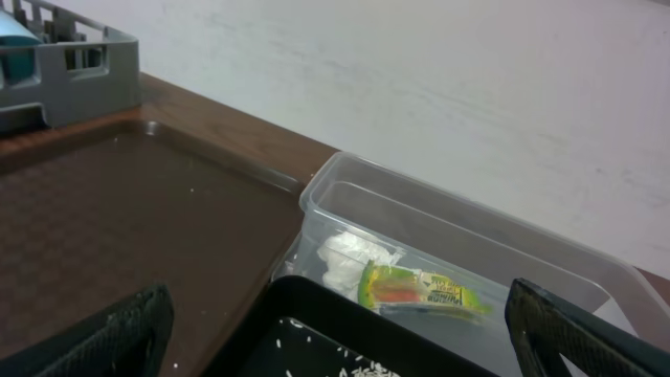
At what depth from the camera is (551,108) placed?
50.7 cm

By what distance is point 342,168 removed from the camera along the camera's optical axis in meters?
0.350

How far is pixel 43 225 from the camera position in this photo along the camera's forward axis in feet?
0.959

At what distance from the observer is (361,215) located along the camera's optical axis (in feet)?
1.264

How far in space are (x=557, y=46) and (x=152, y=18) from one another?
2.229 feet

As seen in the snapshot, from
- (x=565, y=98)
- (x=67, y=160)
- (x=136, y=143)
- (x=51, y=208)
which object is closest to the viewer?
(x=51, y=208)

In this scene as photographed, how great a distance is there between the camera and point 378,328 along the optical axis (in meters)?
0.264

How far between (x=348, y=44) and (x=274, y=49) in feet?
0.429

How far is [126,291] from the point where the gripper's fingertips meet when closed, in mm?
238

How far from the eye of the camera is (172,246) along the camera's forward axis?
12.41 inches

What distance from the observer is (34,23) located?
55.0 cm

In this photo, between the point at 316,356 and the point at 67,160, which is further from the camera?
the point at 67,160

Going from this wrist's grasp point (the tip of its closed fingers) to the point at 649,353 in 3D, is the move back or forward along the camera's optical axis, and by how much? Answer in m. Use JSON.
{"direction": "back", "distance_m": 0.035}

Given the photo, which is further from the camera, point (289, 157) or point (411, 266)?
point (289, 157)

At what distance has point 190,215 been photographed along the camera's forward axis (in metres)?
0.358

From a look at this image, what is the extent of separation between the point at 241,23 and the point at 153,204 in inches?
14.95

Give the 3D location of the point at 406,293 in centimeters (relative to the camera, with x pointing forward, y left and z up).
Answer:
(31.9, -7.0, -10.0)

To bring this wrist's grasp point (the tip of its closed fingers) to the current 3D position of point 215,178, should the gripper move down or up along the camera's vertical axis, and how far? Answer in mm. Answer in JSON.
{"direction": "up", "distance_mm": 46}

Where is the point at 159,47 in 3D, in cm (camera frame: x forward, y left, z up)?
(64.6, 33.0, 26.7)

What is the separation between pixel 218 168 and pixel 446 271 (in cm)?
30.7

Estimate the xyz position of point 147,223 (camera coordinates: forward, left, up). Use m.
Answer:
(0.330, 0.181, -0.036)

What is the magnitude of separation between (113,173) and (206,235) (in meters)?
0.141

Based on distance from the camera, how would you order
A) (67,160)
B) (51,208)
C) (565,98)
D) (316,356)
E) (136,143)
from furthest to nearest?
(565,98) > (136,143) > (67,160) > (51,208) > (316,356)

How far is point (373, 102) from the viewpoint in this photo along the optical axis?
578 mm

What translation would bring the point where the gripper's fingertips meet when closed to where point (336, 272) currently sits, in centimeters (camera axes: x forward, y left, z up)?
(22.9, -0.5, -4.7)

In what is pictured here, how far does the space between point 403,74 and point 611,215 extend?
1.336ft
